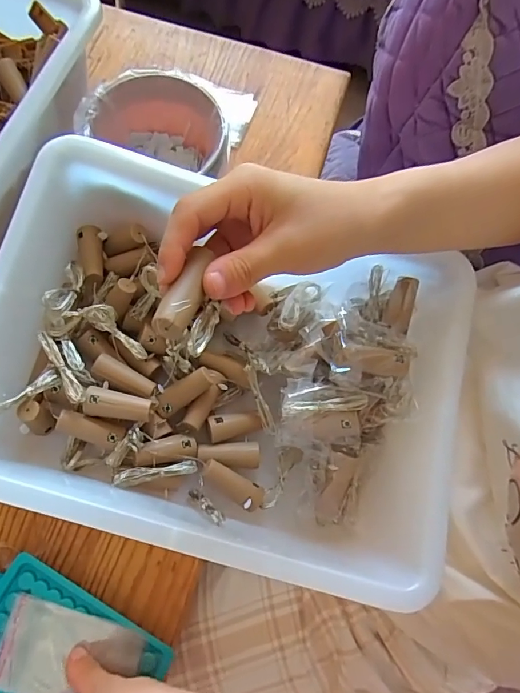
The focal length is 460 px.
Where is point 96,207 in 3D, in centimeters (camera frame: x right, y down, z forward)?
(-13.9, -11.4, 36.6)

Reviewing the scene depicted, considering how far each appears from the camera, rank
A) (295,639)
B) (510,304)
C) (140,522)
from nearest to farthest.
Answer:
(140,522), (510,304), (295,639)

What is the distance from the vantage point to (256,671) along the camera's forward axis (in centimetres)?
35.7

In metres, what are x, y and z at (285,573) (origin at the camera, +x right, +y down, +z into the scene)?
(0.012, 0.136, 0.274)

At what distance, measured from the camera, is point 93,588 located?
331 mm

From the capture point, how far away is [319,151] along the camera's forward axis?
484 millimetres

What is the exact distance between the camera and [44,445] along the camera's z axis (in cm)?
34.1

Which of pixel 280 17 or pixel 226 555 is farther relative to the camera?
pixel 280 17

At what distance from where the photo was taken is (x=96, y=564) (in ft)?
1.113

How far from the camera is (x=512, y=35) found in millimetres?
377

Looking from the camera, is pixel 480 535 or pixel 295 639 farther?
pixel 295 639

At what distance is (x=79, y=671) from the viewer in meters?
0.287

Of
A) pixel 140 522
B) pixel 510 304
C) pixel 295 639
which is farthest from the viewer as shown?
pixel 295 639

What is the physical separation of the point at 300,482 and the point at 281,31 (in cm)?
112.8

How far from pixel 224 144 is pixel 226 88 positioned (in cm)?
14.8

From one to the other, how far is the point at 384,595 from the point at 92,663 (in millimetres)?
196

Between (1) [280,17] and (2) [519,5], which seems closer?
(2) [519,5]

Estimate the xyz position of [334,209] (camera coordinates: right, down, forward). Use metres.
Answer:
(0.034, -0.068, 0.237)

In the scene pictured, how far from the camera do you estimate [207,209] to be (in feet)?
0.733

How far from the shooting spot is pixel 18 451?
1.080 feet

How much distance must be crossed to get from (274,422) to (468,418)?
0.455ft

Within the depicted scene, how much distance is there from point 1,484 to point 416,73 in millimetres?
453

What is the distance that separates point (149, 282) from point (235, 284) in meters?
0.144
